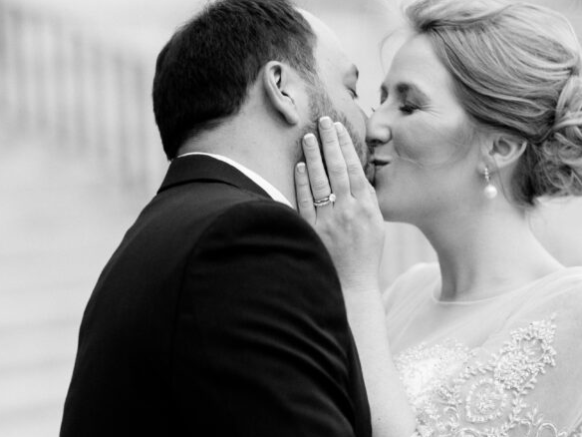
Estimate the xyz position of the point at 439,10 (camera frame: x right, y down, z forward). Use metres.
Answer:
(0.37, -0.52, 3.13)

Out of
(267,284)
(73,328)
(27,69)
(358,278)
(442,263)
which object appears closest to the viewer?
(267,284)

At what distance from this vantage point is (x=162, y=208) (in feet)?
7.84

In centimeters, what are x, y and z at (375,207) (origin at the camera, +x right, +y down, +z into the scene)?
(18, -3, 275)

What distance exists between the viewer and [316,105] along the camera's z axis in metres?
2.56

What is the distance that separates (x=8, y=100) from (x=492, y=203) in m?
8.48

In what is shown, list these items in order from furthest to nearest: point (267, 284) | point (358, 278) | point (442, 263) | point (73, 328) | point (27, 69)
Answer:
point (27, 69), point (73, 328), point (442, 263), point (358, 278), point (267, 284)

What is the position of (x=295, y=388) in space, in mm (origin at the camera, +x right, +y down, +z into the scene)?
(8, 289, 2130)

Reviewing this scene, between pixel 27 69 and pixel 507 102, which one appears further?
pixel 27 69

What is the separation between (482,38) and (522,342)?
0.76 meters

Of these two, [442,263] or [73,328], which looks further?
[73,328]

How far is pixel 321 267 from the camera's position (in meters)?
2.27

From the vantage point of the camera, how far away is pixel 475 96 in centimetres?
305

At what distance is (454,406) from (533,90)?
810mm

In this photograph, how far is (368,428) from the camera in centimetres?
250

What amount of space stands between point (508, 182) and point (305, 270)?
1137 mm

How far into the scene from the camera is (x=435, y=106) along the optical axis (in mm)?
3060

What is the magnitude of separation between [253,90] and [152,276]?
1.50 feet

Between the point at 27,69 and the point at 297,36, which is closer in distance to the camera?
the point at 297,36

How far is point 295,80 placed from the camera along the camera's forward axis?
250 cm

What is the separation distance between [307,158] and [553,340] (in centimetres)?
73

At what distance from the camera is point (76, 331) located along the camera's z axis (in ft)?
26.0

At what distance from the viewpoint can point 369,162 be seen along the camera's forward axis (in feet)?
9.99
